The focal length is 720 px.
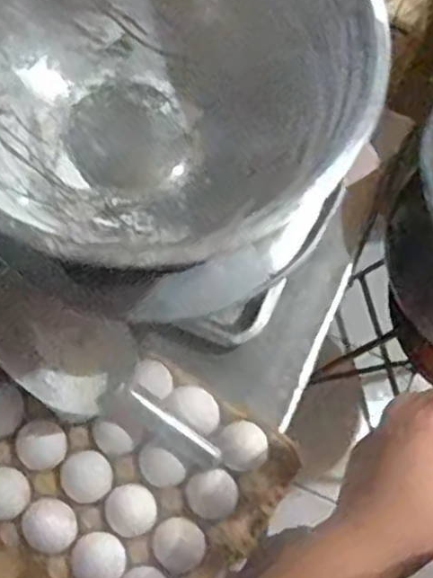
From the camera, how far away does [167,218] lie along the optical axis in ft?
1.78

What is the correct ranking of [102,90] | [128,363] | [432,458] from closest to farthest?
1. [432,458]
2. [102,90]
3. [128,363]

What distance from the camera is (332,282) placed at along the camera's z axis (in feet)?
2.44

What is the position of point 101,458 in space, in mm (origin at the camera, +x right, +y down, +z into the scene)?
(-99, 146, 608)

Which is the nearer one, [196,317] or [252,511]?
[252,511]

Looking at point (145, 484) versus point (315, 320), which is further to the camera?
point (315, 320)

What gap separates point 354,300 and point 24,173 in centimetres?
108.2

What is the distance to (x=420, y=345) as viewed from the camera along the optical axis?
0.89 m

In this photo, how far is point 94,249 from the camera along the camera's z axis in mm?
378

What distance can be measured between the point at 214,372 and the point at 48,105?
280 mm

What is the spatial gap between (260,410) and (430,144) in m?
0.30

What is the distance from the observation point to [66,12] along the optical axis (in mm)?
555

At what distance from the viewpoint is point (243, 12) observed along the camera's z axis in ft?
1.79

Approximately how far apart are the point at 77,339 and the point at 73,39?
0.815 ft

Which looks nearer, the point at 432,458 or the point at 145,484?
the point at 432,458

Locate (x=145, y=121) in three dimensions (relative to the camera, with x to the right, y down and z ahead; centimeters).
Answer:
(-5.8, -13.4, 57.3)

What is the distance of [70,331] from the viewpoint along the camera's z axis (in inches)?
24.02

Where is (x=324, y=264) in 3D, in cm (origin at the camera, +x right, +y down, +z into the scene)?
(10.8, -2.4, 73.4)

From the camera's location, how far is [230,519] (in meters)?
0.60

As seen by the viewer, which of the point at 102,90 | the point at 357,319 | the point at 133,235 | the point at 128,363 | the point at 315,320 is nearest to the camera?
the point at 133,235

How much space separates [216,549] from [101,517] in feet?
0.32

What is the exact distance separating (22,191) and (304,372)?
0.33 metres

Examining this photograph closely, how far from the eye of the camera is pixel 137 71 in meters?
0.58
